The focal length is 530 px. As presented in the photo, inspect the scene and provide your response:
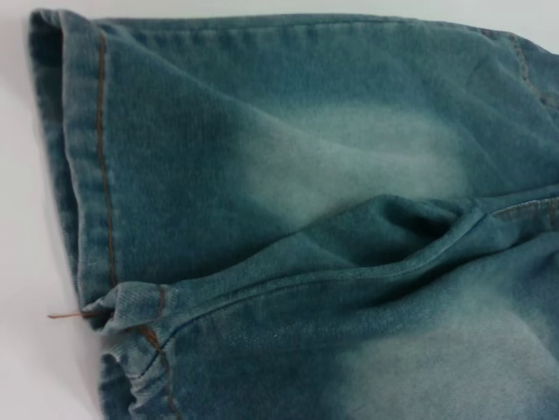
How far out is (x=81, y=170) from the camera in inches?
8.60

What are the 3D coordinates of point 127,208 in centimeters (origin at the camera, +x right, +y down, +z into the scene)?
(-6.1, -0.2, 22.4)

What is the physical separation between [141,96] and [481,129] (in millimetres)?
238

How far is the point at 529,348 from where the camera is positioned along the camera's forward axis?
0.32m

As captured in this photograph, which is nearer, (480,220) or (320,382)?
(320,382)

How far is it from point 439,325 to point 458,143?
0.13 meters

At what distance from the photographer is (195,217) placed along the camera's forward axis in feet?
0.79

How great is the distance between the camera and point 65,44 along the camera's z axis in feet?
0.72

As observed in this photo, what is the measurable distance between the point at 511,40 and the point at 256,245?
0.969ft

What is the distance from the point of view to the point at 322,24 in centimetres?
31.9

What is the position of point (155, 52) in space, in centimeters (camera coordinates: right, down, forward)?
(-5.6, -7.6, 25.4)

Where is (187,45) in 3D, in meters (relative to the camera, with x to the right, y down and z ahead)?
(-0.043, -0.083, 0.266)

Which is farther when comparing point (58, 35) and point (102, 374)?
point (58, 35)

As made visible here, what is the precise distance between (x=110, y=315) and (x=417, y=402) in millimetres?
161

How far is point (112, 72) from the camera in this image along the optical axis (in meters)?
0.23

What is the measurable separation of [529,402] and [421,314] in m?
0.10

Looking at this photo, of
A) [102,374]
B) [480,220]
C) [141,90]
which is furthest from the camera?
[480,220]

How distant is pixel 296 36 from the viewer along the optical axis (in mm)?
306

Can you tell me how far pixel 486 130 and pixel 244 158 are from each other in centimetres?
19.5

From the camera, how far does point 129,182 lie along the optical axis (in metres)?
0.23

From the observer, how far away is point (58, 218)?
218 millimetres

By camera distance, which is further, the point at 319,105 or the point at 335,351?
the point at 319,105

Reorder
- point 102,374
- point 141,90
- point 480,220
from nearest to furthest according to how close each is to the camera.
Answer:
point 102,374, point 141,90, point 480,220
